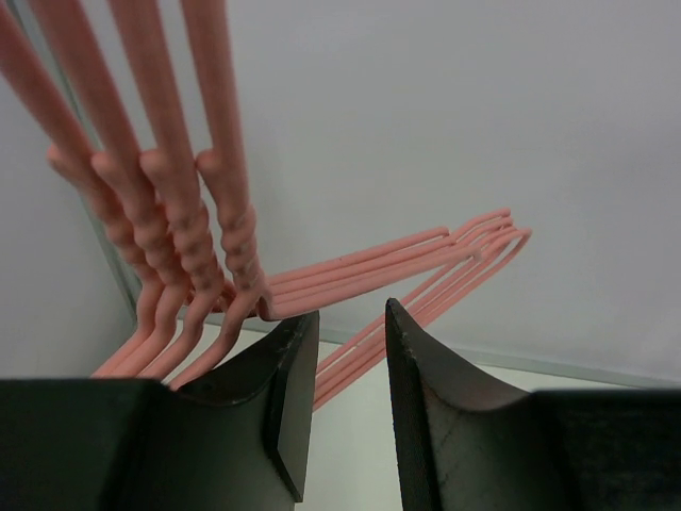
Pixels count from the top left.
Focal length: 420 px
**Question:** how far the surface at column 577, row 211 from the surface at column 572, row 162
**Answer:** 2.8 inches

**Question:** I want the one farther from the camera, the surface at column 509, row 66 or the surface at column 370, row 129.
**Answer:** The surface at column 370, row 129

**Question:** Let me know whether the surface at column 572, row 162 is farther from the camera than 25 inches. Yes or no?
**Answer:** No

**Question:** The surface at column 602, row 58 closer than the surface at column 77, row 252? Yes or no?
**Answer:** Yes

